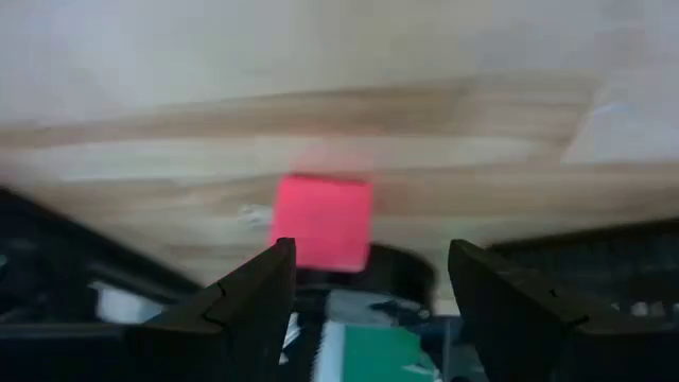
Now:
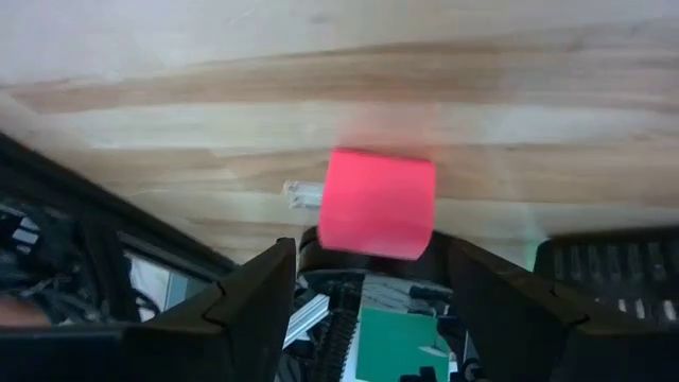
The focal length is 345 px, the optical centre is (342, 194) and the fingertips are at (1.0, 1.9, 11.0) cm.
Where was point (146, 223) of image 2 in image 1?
[115, 251]
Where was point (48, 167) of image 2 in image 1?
[15, 200]
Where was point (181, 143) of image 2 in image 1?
[145, 174]
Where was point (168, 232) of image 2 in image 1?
[135, 260]
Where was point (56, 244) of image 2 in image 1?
[24, 275]
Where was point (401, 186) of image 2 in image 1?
[341, 206]
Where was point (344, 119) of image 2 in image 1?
[294, 150]
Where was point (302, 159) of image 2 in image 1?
[256, 185]
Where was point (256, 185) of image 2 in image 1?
[214, 210]
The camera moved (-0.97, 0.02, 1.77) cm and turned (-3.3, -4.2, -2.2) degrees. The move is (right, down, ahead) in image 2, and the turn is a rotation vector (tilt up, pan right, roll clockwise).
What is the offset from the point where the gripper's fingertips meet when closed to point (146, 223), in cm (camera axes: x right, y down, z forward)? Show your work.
In image 1: (115, 251)
Lens distortion: small
Corrected for the turn = (115, 251) rotated by (3.3, 4.2, 2.2) degrees = (150, 221)
Disparity in x = 150 − 146 = 4 px, too small to triangulate
Depth ≈ 25.1 cm
Right of the camera = (x − centre x) × depth / focal length = (146 − 342) × 25.1 / 345 = -14.3 cm
Down from the camera = (y − centre y) × depth / focal length = (223 − 194) × 25.1 / 345 = 2.1 cm
Offset = (right, down, depth) − fingertips = (-14.3, 2.1, 25.1) − (1.0, 1.9, 11.0) = (-15.3, 0.2, 14.1) cm
Between the fingers? no
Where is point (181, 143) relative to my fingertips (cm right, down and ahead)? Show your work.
In image 1: (145, 174)
Lens distortion: small
Corrected for the turn = (145, 174) rotated by (3.3, 4.2, 2.2) degrees = (178, 148)
Disparity in y = 148 − 143 = 5 px, too small to triangulate
Depth ≈ 15.7 cm
Right of the camera = (x − centre x) × depth / focal length = (181 − 342) × 15.7 / 345 = -7.3 cm
Down from the camera = (y − centre y) × depth / focal length = (143 − 194) × 15.7 / 345 = -2.3 cm
Offset = (right, down, depth) − fingertips = (-7.3, -2.3, 15.7) − (1.0, 1.9, 11.0) = (-8.3, -4.2, 4.7) cm
Between the fingers? no
